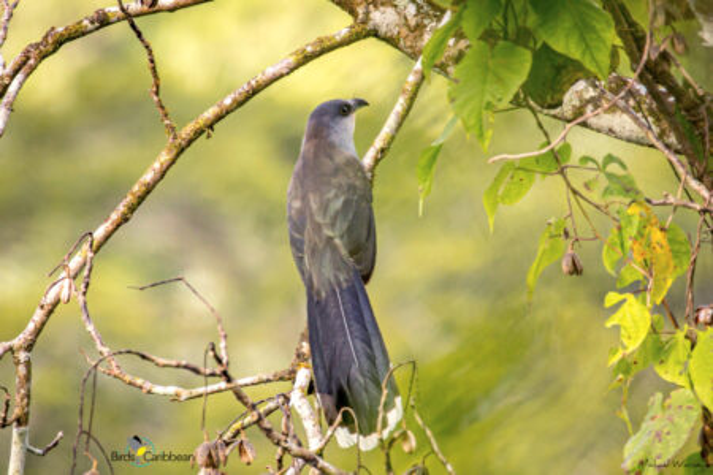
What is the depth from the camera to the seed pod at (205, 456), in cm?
1443.1
